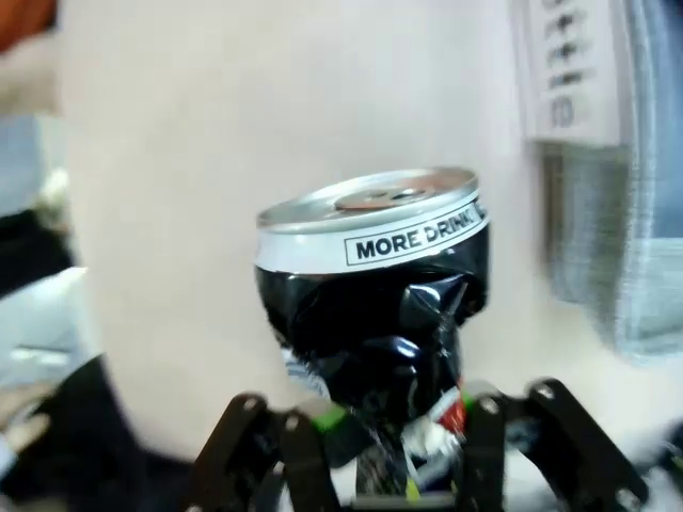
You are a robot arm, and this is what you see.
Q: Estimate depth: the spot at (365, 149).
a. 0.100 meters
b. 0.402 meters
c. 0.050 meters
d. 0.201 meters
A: d.
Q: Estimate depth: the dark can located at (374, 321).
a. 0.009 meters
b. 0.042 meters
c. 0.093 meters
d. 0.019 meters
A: c.
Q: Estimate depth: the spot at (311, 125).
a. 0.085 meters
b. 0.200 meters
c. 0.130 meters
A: b.
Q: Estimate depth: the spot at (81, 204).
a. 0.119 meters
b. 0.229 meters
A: b.
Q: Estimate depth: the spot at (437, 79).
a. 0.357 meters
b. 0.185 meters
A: b.
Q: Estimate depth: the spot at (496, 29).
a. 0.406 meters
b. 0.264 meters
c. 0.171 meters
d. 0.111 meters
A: c.
